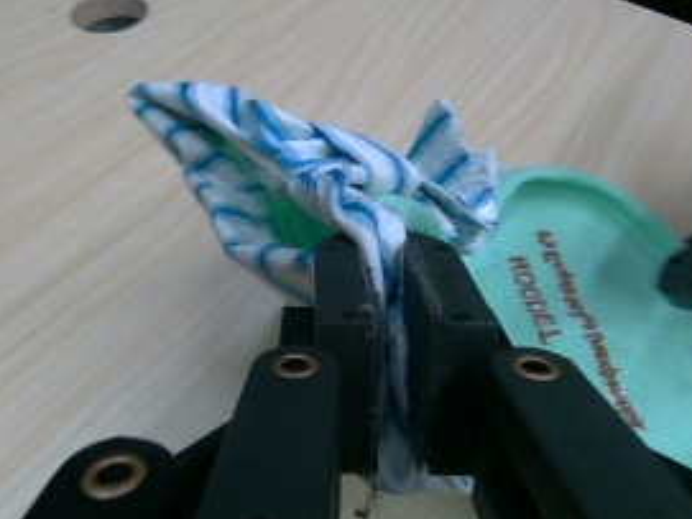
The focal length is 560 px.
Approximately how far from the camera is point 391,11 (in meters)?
0.374

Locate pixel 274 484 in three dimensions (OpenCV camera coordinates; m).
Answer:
(-0.007, 0.021, 0.053)

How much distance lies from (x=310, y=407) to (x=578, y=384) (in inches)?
1.29

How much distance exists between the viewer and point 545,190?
281 mm

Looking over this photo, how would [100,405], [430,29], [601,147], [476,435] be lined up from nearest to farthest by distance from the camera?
[476,435], [100,405], [601,147], [430,29]

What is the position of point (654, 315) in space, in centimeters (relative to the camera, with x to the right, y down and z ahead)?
(13.6, 2.5, 24.7)

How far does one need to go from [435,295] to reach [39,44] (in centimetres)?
34.5

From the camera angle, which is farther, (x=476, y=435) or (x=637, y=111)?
(x=637, y=111)

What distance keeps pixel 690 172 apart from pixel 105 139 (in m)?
0.314

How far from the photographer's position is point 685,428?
218 millimetres

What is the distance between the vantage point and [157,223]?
0.255 meters

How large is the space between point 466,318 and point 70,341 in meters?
0.190

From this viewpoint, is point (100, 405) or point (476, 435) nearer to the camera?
point (476, 435)

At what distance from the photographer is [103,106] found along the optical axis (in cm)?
29.9

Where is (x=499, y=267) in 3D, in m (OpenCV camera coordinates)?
(0.070, 0.003, 0.256)

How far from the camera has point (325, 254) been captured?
0.095 metres

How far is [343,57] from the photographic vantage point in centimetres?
34.0

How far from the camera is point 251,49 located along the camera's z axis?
1.110 feet

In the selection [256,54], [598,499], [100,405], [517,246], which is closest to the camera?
[598,499]

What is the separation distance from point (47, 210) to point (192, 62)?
130 mm

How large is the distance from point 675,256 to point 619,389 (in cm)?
5.7

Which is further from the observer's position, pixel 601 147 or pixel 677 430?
pixel 601 147

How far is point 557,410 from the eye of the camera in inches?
2.50
